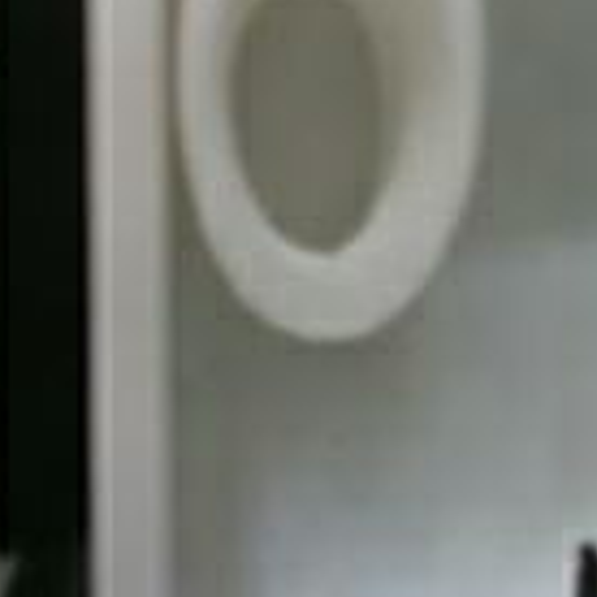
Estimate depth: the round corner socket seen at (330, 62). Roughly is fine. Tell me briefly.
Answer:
Close to 4 in.
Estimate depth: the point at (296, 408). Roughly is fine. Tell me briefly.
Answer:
Close to 4 in.
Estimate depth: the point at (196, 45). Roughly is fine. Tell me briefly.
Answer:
Close to 3 in.
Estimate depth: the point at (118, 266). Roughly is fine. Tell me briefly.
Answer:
Close to 3 in.
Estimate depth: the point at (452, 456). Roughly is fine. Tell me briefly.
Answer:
Close to 4 in.
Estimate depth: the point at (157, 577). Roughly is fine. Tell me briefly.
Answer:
Close to 3 in.
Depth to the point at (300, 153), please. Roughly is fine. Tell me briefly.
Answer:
4 in.
